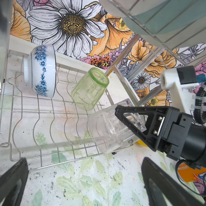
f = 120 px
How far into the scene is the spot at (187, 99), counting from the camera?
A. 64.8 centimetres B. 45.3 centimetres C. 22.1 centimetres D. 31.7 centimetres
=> C. 22.1 centimetres
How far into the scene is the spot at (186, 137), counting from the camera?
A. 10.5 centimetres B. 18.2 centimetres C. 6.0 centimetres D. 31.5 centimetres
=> B. 18.2 centimetres
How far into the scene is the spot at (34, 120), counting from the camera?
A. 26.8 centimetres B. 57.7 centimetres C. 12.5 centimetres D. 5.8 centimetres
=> A. 26.8 centimetres
